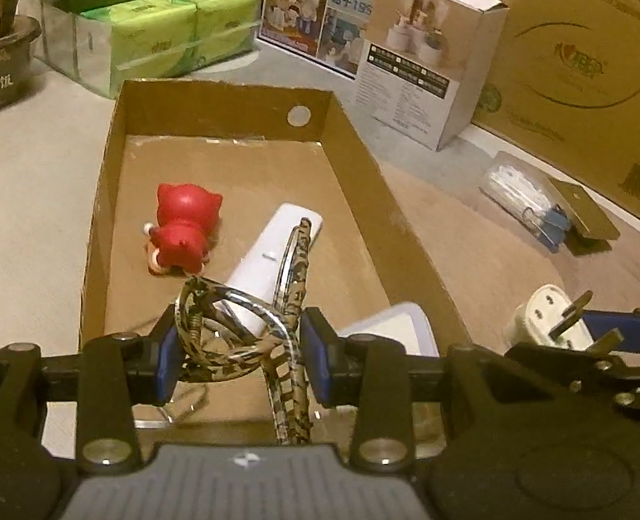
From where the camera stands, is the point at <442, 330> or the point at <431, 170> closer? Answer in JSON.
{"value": "point at <442, 330>"}
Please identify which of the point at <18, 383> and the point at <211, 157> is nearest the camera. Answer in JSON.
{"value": "point at <18, 383>"}
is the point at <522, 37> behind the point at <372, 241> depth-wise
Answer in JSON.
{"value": true}
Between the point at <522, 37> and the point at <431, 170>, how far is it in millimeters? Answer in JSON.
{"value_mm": 234}
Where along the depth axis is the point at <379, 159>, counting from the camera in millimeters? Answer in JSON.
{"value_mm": 506}
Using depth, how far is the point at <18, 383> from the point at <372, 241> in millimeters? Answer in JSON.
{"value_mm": 327}
